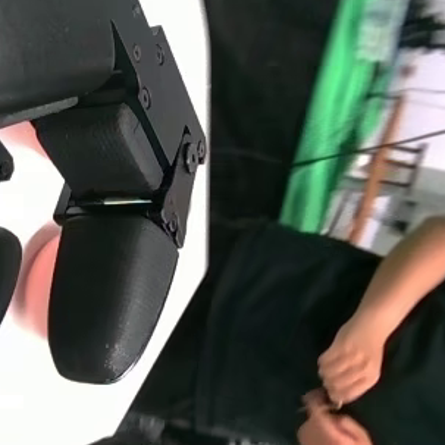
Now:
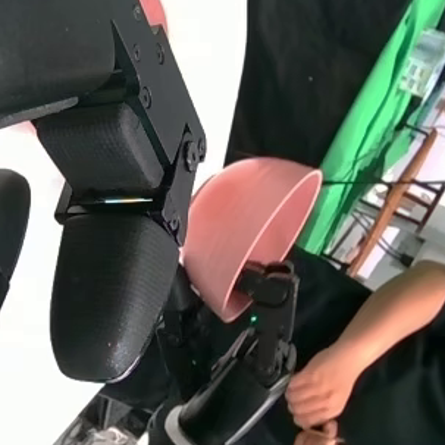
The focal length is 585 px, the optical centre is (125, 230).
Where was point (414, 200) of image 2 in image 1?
[397, 165]
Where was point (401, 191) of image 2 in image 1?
[383, 158]
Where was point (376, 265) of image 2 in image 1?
[374, 235]
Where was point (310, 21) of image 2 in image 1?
[260, 9]
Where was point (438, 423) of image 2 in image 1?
out of view
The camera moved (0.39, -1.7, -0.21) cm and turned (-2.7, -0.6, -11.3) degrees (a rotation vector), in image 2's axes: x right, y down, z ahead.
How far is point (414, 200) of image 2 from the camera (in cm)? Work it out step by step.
Same point in image 1: (397, 165)
Lens distortion: small
Corrected for the turn = (397, 165) rotated by (2.7, 0.6, 11.3) degrees = (416, 193)
Parallax in y = 193 - 200 = -7 px, too small to triangulate
Depth ≈ 127.1 cm
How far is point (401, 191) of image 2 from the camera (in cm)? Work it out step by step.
Same point in image 1: (383, 158)
Lens distortion: small
Corrected for the turn = (383, 158) rotated by (2.7, 0.6, 11.3) degrees = (404, 183)
Parallax in y = 183 - 191 = -8 px, too small to triangulate
Depth ≈ 120.6 cm
